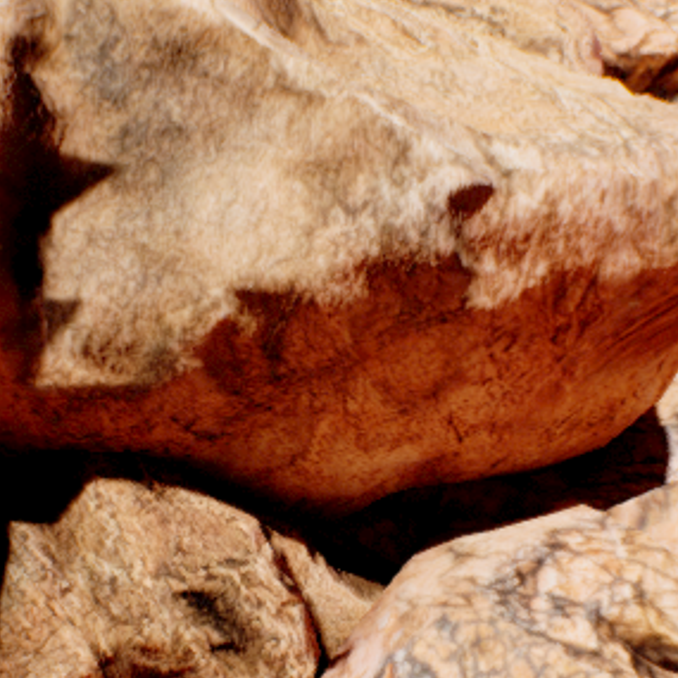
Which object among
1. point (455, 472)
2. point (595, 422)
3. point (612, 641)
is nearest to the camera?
point (612, 641)

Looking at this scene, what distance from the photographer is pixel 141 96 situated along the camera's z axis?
270 inches

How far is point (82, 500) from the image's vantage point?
812cm

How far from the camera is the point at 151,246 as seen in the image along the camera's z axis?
6887mm

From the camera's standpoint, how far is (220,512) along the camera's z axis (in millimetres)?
8452

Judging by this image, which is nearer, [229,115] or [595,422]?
[229,115]

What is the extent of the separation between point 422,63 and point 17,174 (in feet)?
14.2

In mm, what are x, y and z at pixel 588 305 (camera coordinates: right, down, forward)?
(2224, -244, 6981)

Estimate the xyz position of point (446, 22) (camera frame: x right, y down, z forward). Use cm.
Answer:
(145, -421, 1133)

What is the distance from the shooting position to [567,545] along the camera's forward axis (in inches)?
326

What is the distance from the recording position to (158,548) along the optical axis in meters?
8.12

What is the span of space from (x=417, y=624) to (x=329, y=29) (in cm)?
635

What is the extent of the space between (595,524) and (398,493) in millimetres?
2533

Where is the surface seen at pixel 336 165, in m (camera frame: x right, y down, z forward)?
(-0.03, -1.28, 6.18)

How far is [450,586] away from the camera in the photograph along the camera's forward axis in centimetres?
790

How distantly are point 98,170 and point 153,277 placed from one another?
103 cm

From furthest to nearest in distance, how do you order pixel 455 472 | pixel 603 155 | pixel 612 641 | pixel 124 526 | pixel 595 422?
1. pixel 455 472
2. pixel 595 422
3. pixel 124 526
4. pixel 612 641
5. pixel 603 155

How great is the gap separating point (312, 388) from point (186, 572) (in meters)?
2.52

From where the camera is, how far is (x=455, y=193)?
6.20 meters

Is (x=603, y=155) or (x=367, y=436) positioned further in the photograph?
(x=367, y=436)

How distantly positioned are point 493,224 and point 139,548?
500 cm

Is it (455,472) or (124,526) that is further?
(455,472)

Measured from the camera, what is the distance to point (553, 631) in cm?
714
